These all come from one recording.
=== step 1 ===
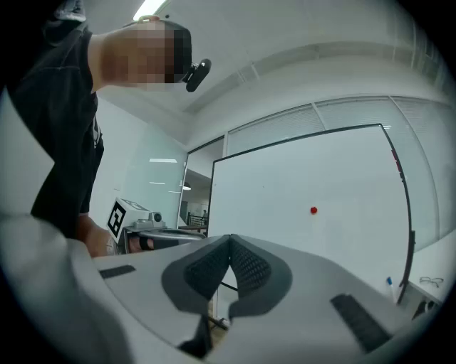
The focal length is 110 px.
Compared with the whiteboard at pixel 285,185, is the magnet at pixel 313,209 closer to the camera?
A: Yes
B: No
A: Yes
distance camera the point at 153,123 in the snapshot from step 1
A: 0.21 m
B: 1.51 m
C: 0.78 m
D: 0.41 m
B: 1.51 m
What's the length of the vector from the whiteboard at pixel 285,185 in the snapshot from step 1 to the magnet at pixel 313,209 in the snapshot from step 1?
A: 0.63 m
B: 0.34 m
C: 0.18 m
C: 0.18 m
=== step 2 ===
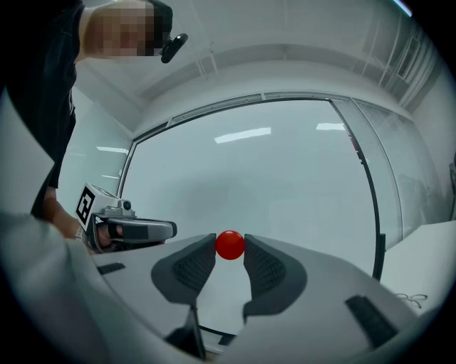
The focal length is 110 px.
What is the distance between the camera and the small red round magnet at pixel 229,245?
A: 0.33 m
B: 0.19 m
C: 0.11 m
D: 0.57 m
C: 0.11 m
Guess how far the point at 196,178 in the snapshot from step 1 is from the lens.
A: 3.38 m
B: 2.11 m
B: 2.11 m
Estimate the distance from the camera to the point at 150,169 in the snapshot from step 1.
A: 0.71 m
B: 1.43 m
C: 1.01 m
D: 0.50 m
B: 1.43 m
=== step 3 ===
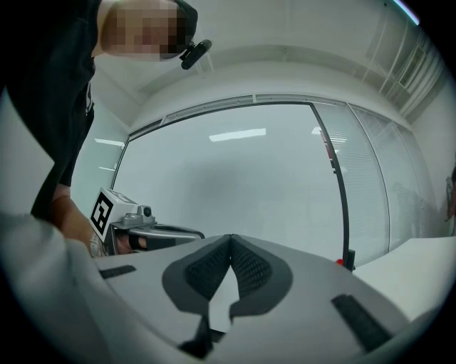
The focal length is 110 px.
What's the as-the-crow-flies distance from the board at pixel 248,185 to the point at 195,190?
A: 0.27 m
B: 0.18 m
B: 0.18 m
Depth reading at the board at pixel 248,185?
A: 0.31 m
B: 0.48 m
A: 0.31 m
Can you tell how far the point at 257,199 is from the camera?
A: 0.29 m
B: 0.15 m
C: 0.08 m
A: 0.29 m
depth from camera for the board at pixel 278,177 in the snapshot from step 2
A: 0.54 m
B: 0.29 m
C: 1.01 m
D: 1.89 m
B: 0.29 m
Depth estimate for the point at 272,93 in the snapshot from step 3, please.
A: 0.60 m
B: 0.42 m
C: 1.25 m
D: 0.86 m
D: 0.86 m
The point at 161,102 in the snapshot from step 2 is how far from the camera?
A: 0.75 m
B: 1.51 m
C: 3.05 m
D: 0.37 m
B: 1.51 m
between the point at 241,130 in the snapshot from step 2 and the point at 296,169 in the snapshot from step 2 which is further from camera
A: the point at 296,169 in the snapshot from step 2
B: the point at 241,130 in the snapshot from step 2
B: the point at 241,130 in the snapshot from step 2
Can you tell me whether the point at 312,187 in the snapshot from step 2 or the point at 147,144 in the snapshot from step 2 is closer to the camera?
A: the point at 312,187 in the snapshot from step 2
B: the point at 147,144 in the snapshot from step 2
A: the point at 312,187 in the snapshot from step 2
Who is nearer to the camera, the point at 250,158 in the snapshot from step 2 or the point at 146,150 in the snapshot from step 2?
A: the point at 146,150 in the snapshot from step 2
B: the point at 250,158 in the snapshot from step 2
B: the point at 250,158 in the snapshot from step 2
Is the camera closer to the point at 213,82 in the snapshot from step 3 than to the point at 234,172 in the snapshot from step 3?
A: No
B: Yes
A: No
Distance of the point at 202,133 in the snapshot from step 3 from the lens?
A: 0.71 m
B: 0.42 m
B: 0.42 m
